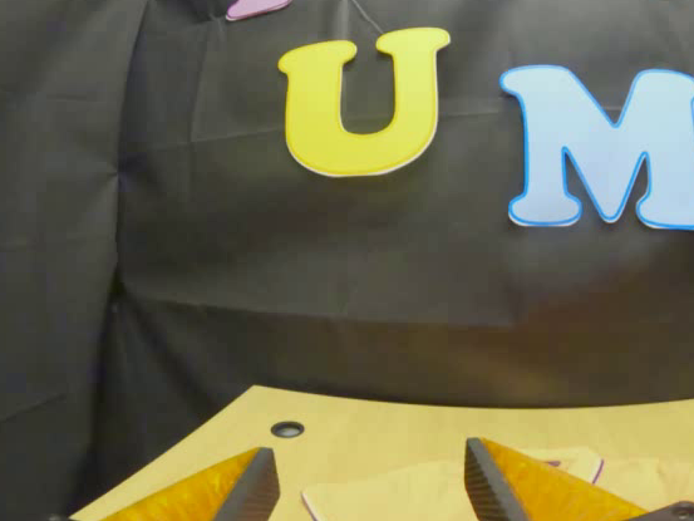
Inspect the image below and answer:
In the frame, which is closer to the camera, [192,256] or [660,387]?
[660,387]

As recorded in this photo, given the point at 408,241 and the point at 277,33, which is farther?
the point at 277,33

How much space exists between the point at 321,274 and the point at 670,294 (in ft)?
2.21

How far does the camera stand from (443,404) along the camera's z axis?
2.358ft

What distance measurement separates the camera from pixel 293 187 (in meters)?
0.80

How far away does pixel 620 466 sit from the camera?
413mm

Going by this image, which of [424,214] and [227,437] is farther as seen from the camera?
[424,214]

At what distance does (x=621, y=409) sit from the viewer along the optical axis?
22.76 inches

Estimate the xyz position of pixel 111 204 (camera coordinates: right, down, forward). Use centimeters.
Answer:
(-67.9, -18.8, 100.4)

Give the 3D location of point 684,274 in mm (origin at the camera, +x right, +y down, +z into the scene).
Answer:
(614, 23, 543)

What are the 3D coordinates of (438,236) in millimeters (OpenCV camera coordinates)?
(164, -49, 705)

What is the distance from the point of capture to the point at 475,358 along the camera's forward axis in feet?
2.25

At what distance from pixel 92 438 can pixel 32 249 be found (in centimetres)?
58.7

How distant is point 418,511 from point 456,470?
0.10m

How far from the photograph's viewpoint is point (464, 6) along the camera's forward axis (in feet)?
2.17

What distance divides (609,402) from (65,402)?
1249 mm

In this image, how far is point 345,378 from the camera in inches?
30.37

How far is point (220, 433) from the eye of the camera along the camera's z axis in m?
0.61

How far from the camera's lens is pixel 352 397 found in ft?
2.53

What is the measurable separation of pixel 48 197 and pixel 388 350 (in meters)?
0.94

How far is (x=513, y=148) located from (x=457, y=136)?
10.7 centimetres
